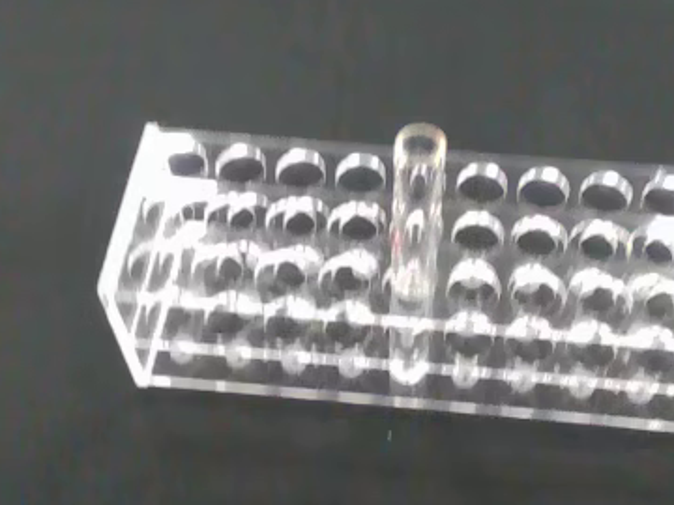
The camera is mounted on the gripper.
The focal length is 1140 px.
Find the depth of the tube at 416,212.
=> Looks like 39.9 centimeters.
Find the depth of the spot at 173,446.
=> Looks like 46.3 centimeters.
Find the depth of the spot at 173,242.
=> Looks like 47.0 centimeters.
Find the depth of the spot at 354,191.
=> Looks like 49.3 centimeters.
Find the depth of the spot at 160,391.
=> Looks like 47.8 centimeters.
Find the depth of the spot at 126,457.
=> Looks like 46.2 centimeters.
